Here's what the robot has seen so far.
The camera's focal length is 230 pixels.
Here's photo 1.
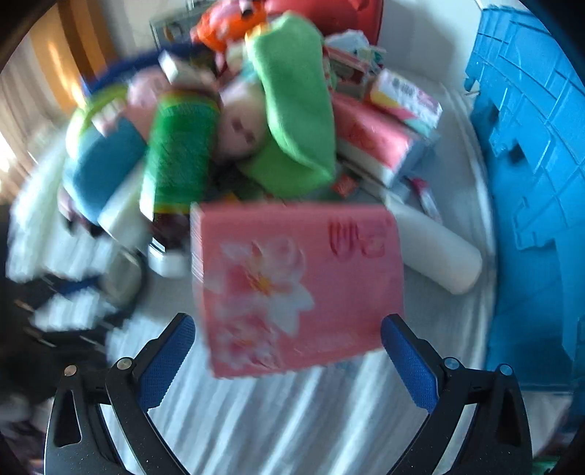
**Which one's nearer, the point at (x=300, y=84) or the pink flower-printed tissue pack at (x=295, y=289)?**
pink flower-printed tissue pack at (x=295, y=289)

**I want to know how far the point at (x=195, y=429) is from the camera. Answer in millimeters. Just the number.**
124

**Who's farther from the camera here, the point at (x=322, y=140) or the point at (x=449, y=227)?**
point at (x=449, y=227)

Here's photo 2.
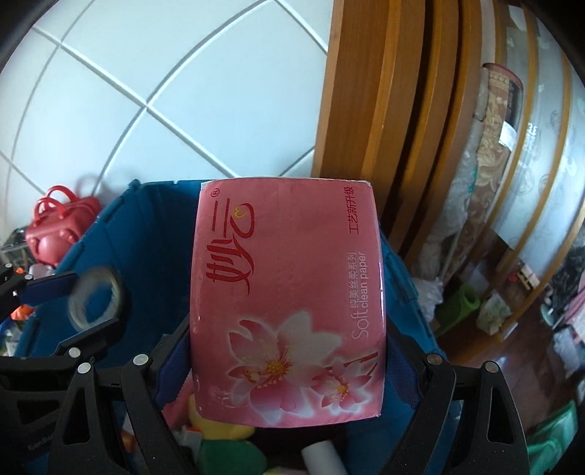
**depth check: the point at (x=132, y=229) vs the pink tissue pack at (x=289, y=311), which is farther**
point at (x=132, y=229)

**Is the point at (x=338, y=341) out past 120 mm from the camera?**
Nope.

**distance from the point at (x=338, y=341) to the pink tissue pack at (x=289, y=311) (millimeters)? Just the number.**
25

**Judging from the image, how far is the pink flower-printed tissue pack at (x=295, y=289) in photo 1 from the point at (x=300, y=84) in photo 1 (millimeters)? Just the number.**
145

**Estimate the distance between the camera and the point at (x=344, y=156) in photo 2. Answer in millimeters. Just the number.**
500

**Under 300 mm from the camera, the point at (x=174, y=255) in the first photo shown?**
Yep.

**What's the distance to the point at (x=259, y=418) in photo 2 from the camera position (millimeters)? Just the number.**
77

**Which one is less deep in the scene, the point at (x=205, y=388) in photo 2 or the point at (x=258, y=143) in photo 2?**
point at (x=205, y=388) in photo 2

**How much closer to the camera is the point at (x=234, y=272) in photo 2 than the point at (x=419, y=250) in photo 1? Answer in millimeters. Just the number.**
54

